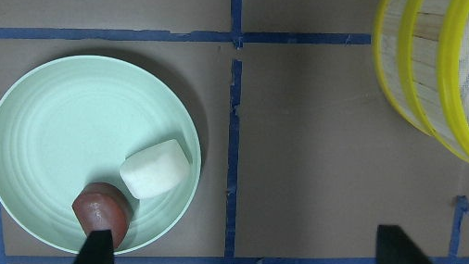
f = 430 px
<question>What width must the gripper clear to close on the white bun at (154, 169) in millimetres? Answer in a sentence.</question>
<answer>A gripper closing on the white bun at (154, 169) needs an opening of about 59 mm.</answer>
<question>Quick one: depth of the brown bun at (102, 209) in millimetres? Answer in a sentence.</question>
<answer>Seen from the camera, the brown bun at (102, 209) lies at a depth of 396 mm.</answer>
